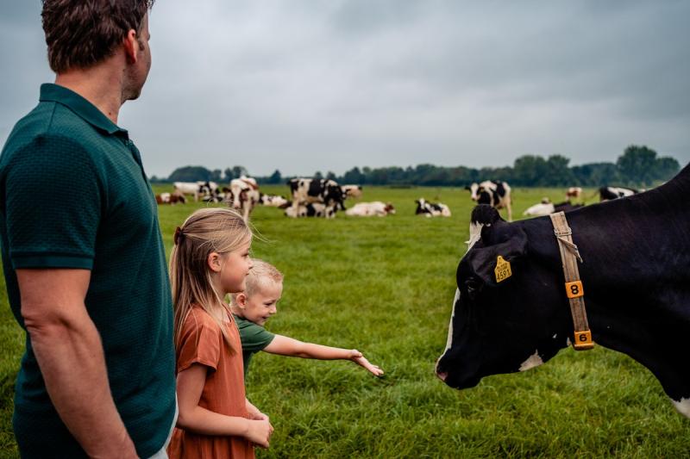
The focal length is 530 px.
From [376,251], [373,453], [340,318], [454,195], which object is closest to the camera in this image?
[373,453]

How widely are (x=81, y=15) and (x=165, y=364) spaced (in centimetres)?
105

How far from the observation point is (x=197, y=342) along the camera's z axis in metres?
2.02

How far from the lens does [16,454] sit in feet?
11.4

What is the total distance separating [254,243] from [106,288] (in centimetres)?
1175

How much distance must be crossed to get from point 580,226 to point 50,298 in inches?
88.6

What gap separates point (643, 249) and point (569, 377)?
2690mm

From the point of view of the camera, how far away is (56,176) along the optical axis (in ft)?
4.08

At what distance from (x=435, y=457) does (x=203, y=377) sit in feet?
7.06

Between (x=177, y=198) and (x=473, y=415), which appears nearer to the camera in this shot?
(x=473, y=415)

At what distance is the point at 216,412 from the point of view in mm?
2133

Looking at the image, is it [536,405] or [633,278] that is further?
[536,405]

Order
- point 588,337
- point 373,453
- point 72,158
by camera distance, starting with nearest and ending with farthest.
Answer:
point 72,158 < point 588,337 < point 373,453

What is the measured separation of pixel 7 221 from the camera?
4.05 ft

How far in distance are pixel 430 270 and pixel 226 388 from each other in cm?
789

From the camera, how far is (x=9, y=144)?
4.26 feet

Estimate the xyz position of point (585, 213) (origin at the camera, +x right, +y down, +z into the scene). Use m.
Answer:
(1.19, -0.08, 2.62)

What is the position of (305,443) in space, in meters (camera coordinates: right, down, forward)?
(-0.28, 1.51, 3.72)

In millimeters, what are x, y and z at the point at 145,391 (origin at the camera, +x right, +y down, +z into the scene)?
(-602, 489, 1593)

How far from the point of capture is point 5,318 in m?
6.40

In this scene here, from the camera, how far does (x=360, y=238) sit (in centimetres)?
1464

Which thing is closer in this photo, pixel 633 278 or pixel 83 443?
pixel 83 443

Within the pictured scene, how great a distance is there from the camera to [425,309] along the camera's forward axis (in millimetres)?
7020
